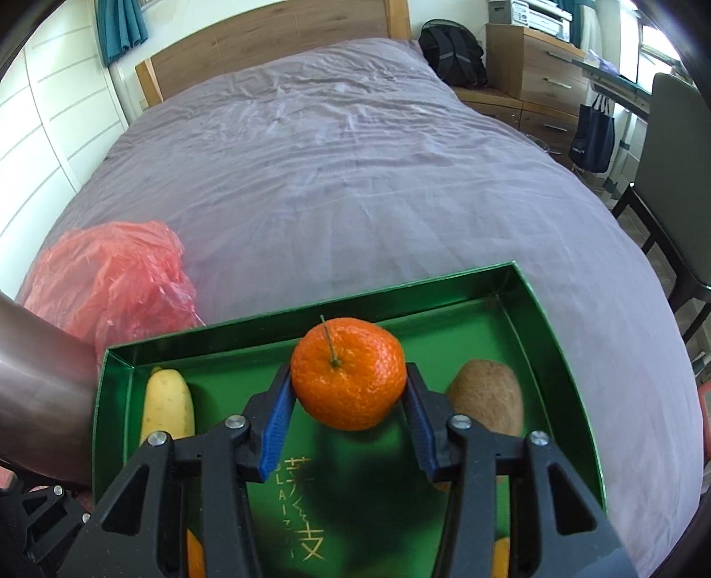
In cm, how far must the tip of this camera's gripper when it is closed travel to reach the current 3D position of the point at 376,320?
4.6

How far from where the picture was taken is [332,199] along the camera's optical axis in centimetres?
24.5

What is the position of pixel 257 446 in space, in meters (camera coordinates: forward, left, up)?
(0.070, 0.026, -0.044)

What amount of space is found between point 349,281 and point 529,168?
30.3 centimetres

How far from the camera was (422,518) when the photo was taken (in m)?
0.101

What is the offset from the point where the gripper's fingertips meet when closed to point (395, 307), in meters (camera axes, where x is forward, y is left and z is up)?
(0.030, -0.027, 0.031)

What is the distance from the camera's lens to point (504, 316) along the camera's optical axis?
0.158 meters

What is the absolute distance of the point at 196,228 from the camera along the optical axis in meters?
0.262

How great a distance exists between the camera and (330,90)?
57.2 centimetres

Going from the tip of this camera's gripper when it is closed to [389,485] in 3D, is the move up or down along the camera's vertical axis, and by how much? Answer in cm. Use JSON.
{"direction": "down", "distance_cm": 5.9}

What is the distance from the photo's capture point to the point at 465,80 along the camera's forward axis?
91.0 cm

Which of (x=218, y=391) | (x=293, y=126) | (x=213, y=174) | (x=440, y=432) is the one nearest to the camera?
(x=440, y=432)

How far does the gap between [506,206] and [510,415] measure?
196 millimetres

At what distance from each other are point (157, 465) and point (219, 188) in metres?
0.340

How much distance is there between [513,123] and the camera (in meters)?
0.949

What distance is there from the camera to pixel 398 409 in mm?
138

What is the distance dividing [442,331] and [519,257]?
9.0 centimetres

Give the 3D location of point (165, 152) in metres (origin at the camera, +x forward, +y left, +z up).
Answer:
(0.525, 0.479, 0.384)

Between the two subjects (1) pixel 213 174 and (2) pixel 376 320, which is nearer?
(2) pixel 376 320

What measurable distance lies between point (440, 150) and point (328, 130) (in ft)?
0.592

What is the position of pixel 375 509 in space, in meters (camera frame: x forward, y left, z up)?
(0.108, -0.014, -0.106)

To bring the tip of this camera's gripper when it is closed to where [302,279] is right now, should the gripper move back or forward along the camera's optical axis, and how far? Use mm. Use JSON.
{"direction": "forward", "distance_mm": 62}

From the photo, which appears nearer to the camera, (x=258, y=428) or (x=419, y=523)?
(x=258, y=428)

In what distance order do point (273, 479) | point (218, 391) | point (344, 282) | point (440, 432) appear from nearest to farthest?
point (440, 432) < point (273, 479) < point (218, 391) < point (344, 282)

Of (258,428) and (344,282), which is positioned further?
(344,282)

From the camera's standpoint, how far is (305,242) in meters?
0.213

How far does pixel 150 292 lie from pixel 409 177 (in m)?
0.261
